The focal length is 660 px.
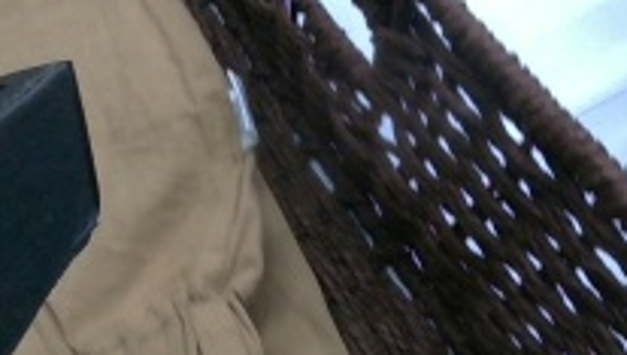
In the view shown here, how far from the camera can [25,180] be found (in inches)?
3.00

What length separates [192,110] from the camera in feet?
0.791

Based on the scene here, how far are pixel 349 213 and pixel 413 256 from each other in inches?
1.22

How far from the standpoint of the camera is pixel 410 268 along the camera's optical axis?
0.243 metres

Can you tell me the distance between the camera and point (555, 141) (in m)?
0.145

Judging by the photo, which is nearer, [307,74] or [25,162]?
[25,162]

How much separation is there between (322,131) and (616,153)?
13.4 centimetres

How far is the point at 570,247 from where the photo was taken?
15.4cm

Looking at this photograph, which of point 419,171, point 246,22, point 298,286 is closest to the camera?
point 419,171

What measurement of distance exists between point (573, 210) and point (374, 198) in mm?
108

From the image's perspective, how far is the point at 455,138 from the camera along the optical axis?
0.182 meters

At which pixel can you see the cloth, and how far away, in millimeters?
(174, 177), 232 millimeters

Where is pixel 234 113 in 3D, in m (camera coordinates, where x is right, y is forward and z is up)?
(-0.028, 0.242, 0.023)

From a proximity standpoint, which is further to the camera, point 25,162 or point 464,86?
point 464,86

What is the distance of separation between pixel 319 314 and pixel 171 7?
5.21 inches

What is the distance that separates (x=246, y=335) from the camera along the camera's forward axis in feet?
0.617

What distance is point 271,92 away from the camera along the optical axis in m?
0.286

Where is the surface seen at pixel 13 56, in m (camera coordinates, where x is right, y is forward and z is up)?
(-0.116, 0.266, 0.048)
